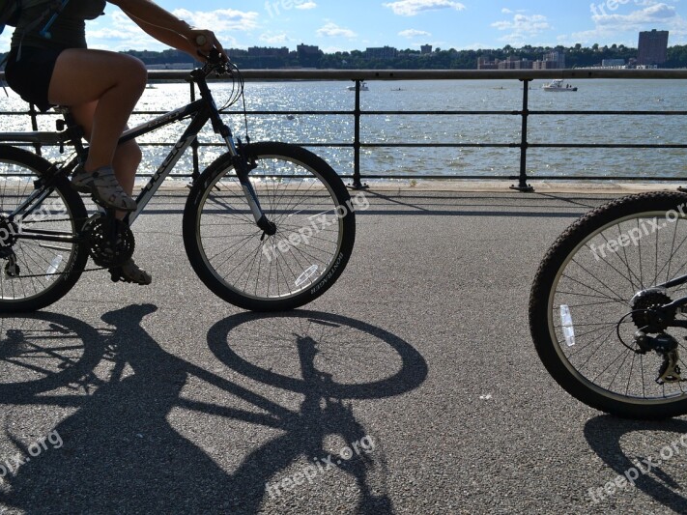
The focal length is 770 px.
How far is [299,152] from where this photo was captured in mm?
3892

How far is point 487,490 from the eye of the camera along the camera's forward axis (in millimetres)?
2356

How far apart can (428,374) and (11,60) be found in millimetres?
2420

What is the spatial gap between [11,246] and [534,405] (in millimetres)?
2711

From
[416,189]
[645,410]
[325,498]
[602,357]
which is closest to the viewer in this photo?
[325,498]

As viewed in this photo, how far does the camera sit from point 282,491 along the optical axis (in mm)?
2349

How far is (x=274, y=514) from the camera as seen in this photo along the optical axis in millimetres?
2228

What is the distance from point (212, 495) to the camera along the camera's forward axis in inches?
91.4

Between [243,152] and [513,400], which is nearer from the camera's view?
[513,400]

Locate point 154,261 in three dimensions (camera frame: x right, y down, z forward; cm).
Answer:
(-126, 3, 508)

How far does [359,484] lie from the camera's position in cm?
239

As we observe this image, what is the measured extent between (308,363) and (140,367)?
28.7 inches

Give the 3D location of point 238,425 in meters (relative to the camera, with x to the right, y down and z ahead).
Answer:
(-0.38, 0.61, 2.78)

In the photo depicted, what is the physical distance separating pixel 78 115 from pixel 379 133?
34.3 meters

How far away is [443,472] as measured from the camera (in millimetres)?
2458

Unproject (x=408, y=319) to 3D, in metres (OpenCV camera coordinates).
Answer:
(0.33, 0.32, 3.95)

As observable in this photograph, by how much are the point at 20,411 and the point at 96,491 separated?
2.39 ft

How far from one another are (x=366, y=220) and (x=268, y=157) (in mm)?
2497

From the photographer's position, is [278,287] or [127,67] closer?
[127,67]

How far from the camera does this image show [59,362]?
335 centimetres

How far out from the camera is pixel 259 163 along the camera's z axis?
13.7 ft

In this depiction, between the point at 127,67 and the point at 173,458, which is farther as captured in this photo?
the point at 127,67

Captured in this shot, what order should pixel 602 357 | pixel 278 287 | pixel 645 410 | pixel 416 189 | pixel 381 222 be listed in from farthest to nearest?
pixel 416 189 → pixel 381 222 → pixel 278 287 → pixel 602 357 → pixel 645 410
